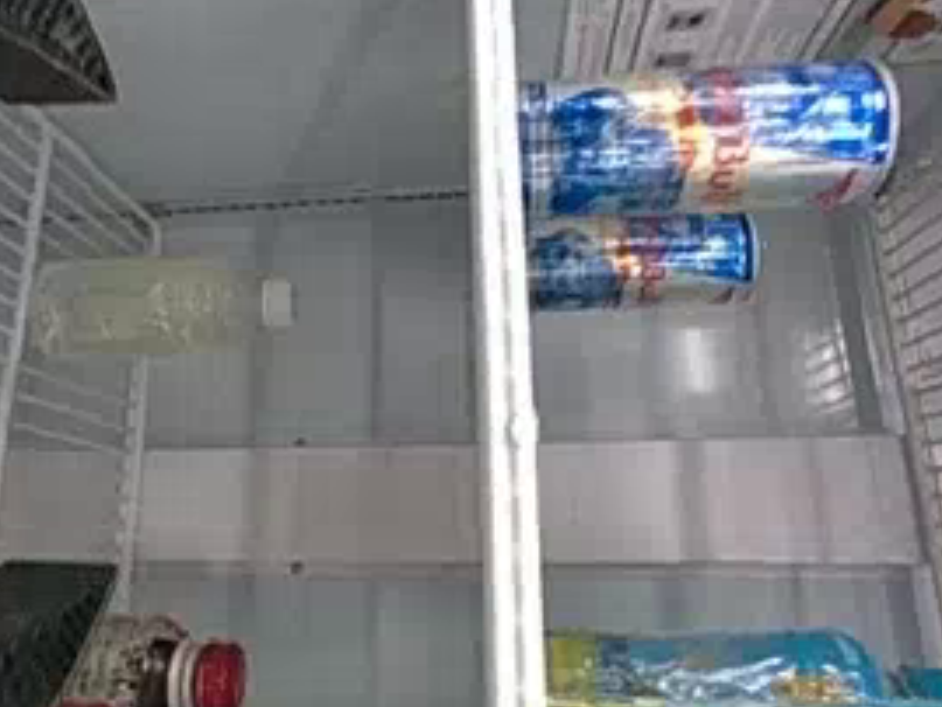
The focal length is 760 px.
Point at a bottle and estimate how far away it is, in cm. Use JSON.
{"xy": [145, 306], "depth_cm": 44.0}
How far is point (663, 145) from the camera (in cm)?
26.7
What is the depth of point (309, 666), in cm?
55.0
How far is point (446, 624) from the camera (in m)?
0.545
